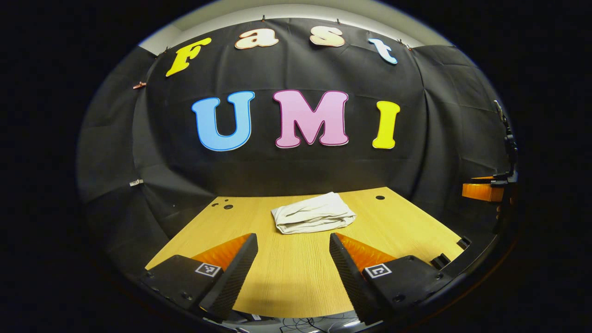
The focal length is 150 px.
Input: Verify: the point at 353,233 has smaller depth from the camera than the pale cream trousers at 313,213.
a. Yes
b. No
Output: a.
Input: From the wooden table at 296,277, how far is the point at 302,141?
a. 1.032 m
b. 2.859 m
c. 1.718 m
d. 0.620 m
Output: d.
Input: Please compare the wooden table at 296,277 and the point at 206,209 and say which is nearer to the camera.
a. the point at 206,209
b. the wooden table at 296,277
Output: b.
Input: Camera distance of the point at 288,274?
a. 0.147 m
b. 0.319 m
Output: b.
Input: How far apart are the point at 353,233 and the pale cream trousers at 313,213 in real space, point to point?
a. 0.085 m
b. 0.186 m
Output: b.
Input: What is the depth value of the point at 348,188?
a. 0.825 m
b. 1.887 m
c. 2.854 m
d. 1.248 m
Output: a.
